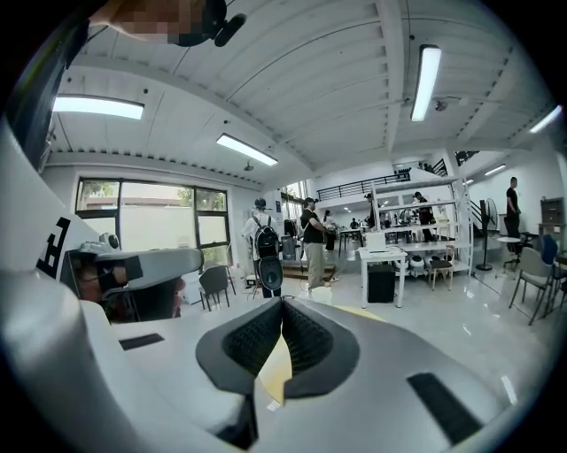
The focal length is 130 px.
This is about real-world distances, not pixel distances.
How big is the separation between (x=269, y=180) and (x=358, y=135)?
270.1cm

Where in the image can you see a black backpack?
(265, 251)

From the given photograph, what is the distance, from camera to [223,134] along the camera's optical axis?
4.711 ft

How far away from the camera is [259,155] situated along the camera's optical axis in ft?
6.689

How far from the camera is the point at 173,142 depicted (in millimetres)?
1627

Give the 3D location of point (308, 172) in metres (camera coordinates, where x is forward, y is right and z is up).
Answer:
(3.414, 0.690, 1.559)

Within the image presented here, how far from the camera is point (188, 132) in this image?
5.061 ft

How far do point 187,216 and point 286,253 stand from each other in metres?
3.098

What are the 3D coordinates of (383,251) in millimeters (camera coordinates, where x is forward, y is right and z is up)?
(1620, 1413, -314)

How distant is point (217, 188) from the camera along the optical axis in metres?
3.301

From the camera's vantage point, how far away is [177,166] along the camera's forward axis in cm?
224.8

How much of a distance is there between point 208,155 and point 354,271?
4.235 meters

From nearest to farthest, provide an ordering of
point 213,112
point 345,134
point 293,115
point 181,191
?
point 213,112 → point 293,115 → point 345,134 → point 181,191

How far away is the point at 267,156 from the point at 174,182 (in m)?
2.260

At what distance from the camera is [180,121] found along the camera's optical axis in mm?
1289

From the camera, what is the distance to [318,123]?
70.05 inches

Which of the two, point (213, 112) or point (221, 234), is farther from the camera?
point (221, 234)

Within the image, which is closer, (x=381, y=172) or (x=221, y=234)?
(x=221, y=234)
